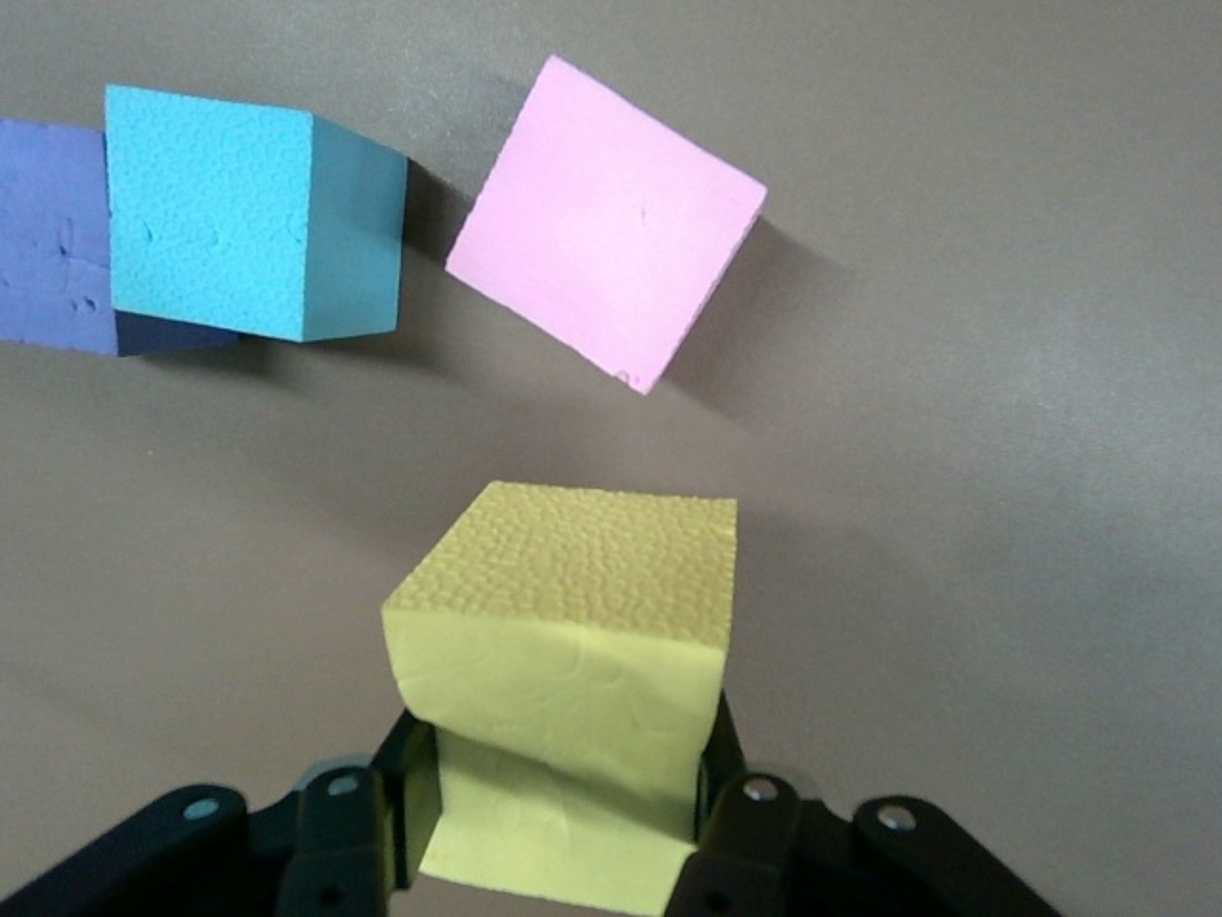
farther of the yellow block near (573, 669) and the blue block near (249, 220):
the blue block
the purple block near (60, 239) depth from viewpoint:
8.2 in
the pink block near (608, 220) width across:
2.5 in
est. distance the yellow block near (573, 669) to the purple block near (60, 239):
7.8 in
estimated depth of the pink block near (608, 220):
7.4 in
